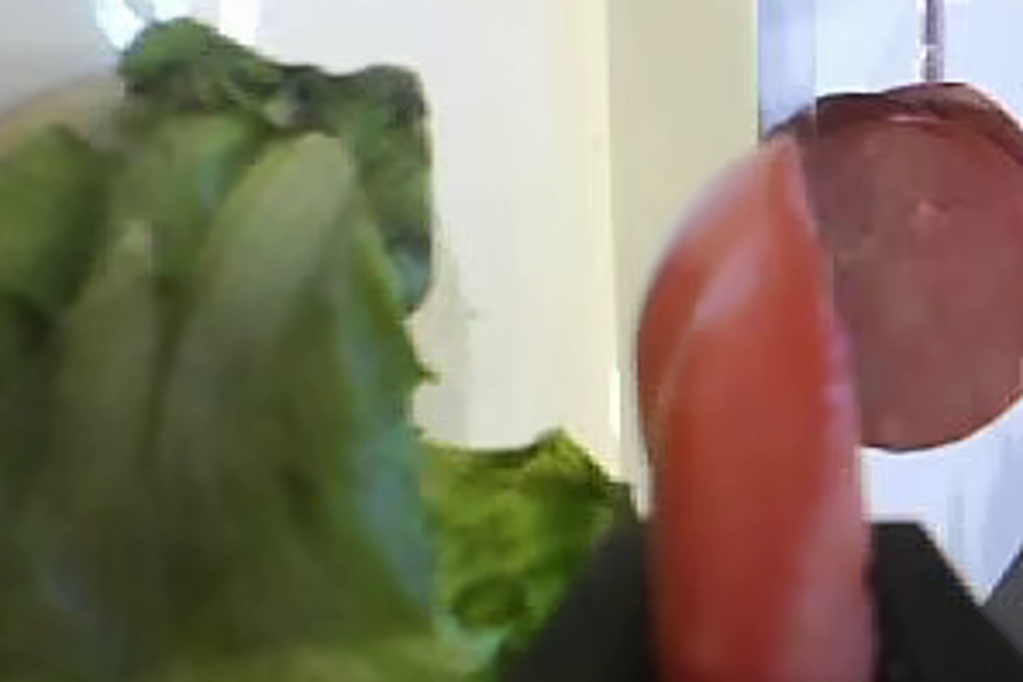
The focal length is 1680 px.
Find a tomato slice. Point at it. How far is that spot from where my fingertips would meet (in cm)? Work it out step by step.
Where the fingertips would meet: pixel (769, 639), depth ≈ 12.1 cm
Tomato slice: pixel (762, 614), depth ≈ 9.4 cm
Forward = object depth − fingertip depth = 9.4 − 12.1 = -2.7 cm
Right of the fingertips ≈ -0.1 cm
Down from the fingertips ≈ -0.8 cm
Straight-line distance = √(forward² + right² + down²) = √((-2.7)² + (-0.1)² + (-0.8)²) = 2.8 cm
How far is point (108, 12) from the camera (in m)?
0.180
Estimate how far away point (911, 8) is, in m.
0.444
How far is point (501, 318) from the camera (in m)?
0.260
